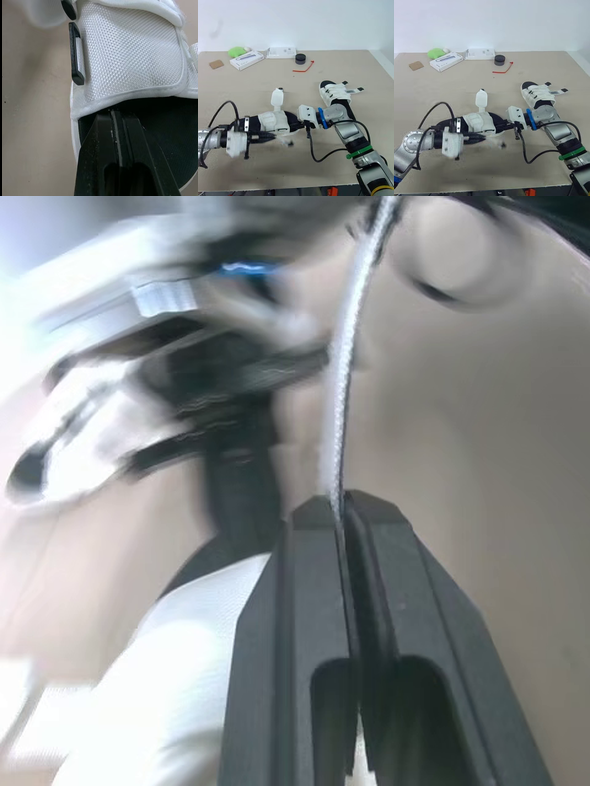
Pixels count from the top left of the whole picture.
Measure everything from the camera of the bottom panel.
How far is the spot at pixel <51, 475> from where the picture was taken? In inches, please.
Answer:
The camera is 15.0 inches from the spot at pixel <51, 475>.
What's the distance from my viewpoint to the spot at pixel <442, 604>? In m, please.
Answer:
That's 0.065 meters.
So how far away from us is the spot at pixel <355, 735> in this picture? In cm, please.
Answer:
Roughly 6.6 centimeters.
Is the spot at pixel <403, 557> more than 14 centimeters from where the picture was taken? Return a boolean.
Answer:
false
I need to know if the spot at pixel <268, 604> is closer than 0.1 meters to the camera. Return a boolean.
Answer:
true
